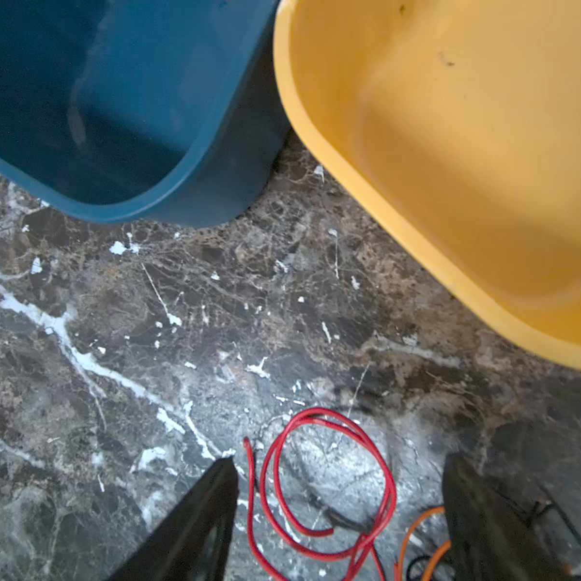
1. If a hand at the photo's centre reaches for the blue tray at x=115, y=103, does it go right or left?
Left.
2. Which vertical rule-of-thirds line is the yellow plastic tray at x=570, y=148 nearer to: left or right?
Right.
